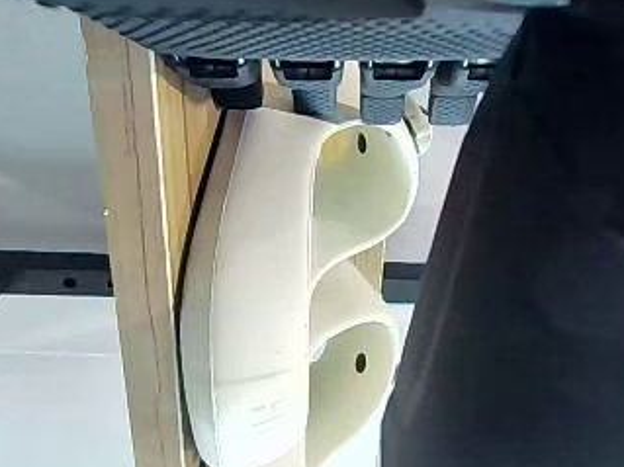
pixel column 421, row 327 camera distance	2.9 inches
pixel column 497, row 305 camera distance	2.4 inches
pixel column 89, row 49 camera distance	3.3 inches
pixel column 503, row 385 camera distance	2.4 inches
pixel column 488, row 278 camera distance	2.4 inches
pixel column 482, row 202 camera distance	2.4 inches
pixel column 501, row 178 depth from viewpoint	2.3 inches
